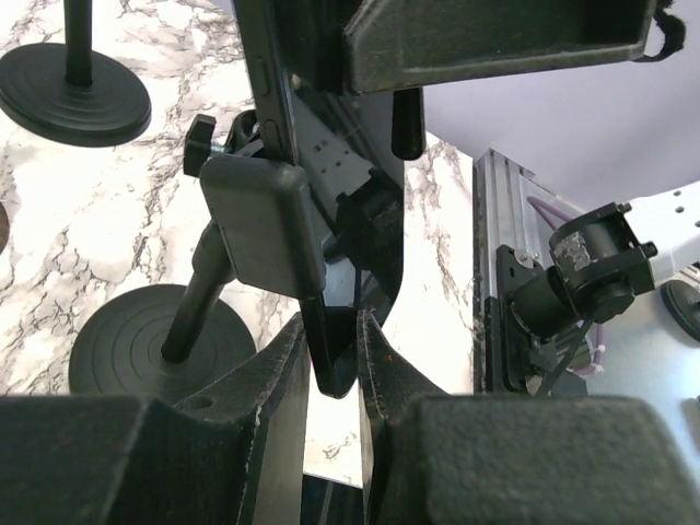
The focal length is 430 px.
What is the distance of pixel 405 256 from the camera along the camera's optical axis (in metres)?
0.45

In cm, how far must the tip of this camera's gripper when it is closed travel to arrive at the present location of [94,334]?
19.1

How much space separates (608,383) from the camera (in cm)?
48.8

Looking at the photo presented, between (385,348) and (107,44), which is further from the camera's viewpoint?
(107,44)

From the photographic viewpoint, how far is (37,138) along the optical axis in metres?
0.33

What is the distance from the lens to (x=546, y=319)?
43.4 centimetres

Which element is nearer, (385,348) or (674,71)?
(385,348)

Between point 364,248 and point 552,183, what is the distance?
2.156 feet

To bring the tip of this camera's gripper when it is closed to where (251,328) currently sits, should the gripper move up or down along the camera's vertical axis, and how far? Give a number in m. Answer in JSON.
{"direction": "down", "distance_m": 0.027}

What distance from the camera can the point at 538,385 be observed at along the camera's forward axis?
0.42 metres

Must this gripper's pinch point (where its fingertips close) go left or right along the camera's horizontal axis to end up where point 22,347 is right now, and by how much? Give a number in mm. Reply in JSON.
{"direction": "left", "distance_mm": 187}

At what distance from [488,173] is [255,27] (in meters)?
0.61

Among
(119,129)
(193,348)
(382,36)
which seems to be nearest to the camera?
(382,36)

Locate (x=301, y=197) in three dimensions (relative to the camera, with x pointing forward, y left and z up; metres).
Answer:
(0.090, 0.011, 0.015)

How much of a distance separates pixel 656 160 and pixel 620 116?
100 millimetres

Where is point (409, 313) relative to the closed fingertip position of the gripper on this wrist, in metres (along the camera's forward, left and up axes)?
(0.259, -0.060, -0.024)

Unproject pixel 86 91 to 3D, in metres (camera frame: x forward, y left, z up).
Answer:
(0.352, 0.221, 0.147)

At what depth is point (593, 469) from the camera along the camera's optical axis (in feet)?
0.10

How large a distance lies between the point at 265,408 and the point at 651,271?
38.7cm

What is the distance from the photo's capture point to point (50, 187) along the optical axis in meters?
0.31

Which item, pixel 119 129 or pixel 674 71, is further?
pixel 674 71

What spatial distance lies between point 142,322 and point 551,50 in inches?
10.56

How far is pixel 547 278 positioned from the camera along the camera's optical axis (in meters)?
0.43

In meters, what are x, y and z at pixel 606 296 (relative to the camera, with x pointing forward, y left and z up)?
(0.363, -0.216, -0.025)

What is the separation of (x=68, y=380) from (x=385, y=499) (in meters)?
0.28

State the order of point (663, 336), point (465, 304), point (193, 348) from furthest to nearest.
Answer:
point (663, 336) → point (465, 304) → point (193, 348)

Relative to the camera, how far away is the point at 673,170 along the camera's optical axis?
642 mm
